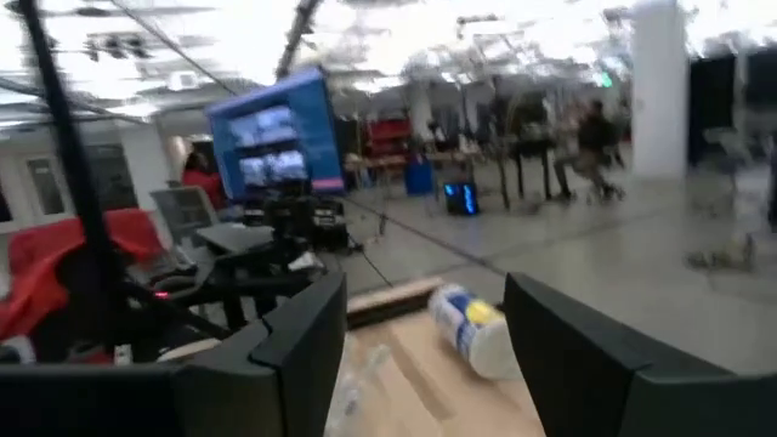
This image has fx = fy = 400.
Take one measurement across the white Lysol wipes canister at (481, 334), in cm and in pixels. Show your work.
Real span ≈ 23.6 cm
Opposite edges: (439, 287), (519, 377)
Span in pixels = √((519 − 439)² + (377 − 287)²) = 120 px
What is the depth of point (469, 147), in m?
6.144
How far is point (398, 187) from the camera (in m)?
6.751
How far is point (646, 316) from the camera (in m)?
2.476
